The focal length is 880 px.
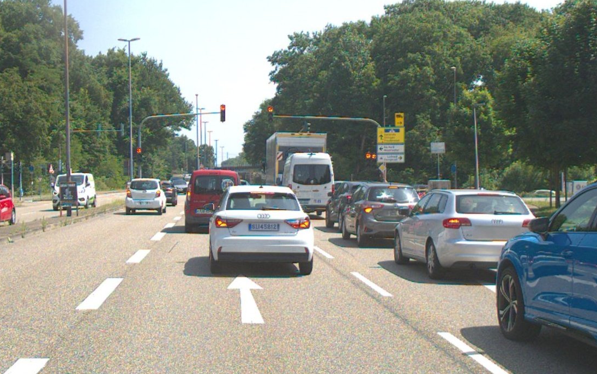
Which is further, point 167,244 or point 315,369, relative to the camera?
point 167,244

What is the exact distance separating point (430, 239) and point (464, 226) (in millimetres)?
1068

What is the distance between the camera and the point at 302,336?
342 inches

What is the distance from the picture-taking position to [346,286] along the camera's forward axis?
12.7 m

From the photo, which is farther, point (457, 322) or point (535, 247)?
point (457, 322)

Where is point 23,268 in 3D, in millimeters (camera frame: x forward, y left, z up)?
(14403, 4588, -1301)

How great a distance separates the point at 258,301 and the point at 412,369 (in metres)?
4.10

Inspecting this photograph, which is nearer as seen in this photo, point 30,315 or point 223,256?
point 30,315

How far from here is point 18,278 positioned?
13.2 metres

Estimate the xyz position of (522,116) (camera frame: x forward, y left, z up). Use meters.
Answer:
(39.96, -9.89, 2.98)

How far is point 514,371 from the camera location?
24.0ft

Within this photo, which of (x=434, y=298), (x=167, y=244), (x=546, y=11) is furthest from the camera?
(x=546, y=11)

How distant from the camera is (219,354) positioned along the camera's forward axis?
25.5 feet

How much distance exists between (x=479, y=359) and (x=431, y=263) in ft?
22.9

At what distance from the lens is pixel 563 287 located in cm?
787

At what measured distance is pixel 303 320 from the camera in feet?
31.6

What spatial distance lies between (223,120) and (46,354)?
5564 cm

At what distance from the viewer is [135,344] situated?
8134 mm

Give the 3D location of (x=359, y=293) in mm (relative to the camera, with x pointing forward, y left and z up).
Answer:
(12001, -815, -1369)

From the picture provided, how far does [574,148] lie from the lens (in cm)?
3527

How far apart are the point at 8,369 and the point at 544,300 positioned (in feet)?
15.7

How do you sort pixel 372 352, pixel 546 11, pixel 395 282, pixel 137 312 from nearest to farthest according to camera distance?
pixel 372 352, pixel 137 312, pixel 395 282, pixel 546 11

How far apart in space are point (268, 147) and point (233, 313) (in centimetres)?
3484
